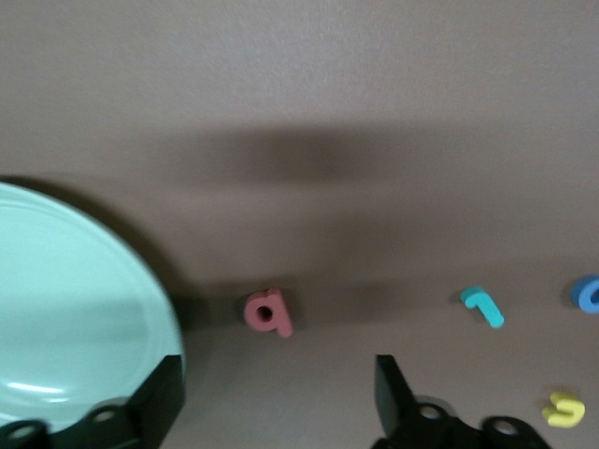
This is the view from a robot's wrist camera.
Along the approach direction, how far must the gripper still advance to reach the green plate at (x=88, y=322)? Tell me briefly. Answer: 5.6 centimetres in the pointing direction.
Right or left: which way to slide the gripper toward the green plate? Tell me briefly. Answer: Left, that's it.
